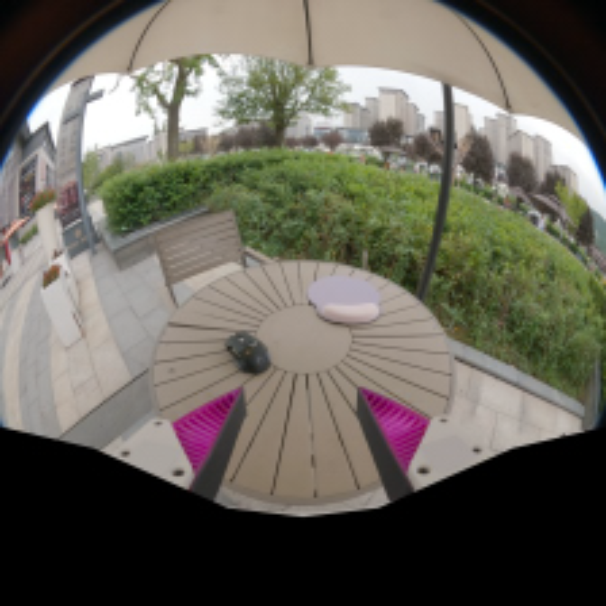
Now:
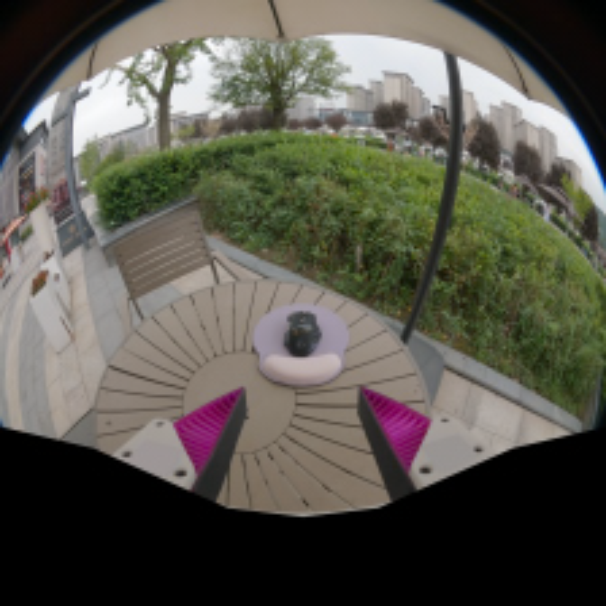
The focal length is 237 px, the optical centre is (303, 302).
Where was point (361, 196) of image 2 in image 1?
[365, 208]
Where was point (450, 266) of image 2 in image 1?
[446, 267]
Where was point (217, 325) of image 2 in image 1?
[274, 290]
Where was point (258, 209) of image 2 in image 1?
[269, 220]
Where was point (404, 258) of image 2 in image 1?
[406, 260]
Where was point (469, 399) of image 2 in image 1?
[471, 381]
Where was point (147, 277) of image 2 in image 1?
[183, 265]
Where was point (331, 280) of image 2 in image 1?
hidden
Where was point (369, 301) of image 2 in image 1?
hidden
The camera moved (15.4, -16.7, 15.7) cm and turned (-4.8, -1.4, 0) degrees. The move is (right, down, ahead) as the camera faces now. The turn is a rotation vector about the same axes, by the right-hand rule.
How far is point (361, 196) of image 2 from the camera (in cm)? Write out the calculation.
Match in image 1: (365, 208)
Lens distortion: too large to triangulate
Depth ≈ 176.7 cm
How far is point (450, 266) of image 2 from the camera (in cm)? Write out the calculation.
Match in image 1: (446, 267)
Lens distortion: too large to triangulate
Depth ≈ 136.9 cm
